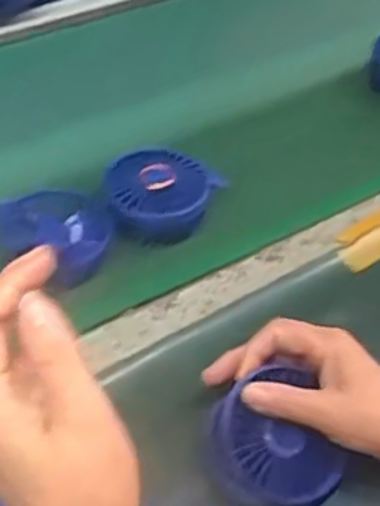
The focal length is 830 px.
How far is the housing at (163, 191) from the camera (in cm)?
70.0
